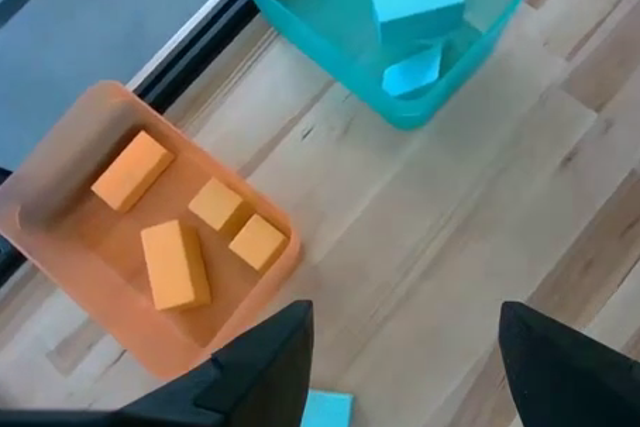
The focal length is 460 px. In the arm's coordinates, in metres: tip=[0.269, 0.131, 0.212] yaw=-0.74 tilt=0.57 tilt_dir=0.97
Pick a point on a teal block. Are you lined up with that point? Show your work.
Teal block: pixel (327, 415)
Spot straight below the gripper: (415, 338)
Offset right in the image ≈ -0.060 m
Offset up in the image ≈ -0.051 m
Image right, in the arm's axes = (cos(yaw), sin(yaw)) = (cos(-0.74), sin(-0.74)) = (0.738, -0.674)
Image up, in the arm's axes = (-sin(yaw), cos(yaw)) = (0.674, 0.738)
Move = offset right × image right + offset up × image up = -0.060 × (0.738, -0.674) + (-0.051) × (0.674, 0.738) = (-0.079, 0.003) m
Goal = tip + move = (0.269, 0.131) + (-0.079, 0.003) = (0.190, 0.134) m
Length of the move = √((-0.079)² + 0.003²) = 0.079 m
Lined up (within 0.02 m)? 0.079 ≥ 0.02, so no
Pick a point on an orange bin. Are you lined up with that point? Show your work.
Orange bin: pixel (88, 171)
Spot straight below the gripper: (415, 338)
Offset right in the image ≈ -0.248 m
Offset up in the image ≈ 0.125 m
Image right, in the arm's axes = (cos(yaw), sin(yaw)) = (cos(-0.74), sin(-0.74)) = (0.738, -0.674)
Image up, in the arm's axes = (-sin(yaw), cos(yaw)) = (0.674, 0.738)
Move = offset right × image right + offset up × image up = -0.248 × (0.738, -0.674) + 0.125 × (0.674, 0.738) = (-0.099, 0.259) m
Goal = tip + move = (0.269, 0.131) + (-0.099, 0.259) = (0.170, 0.390) m
Length of the move = √((-0.099)² + 0.259²) = 0.277 m
Lined up (within 0.02 m)? 0.277 ≥ 0.02, so no
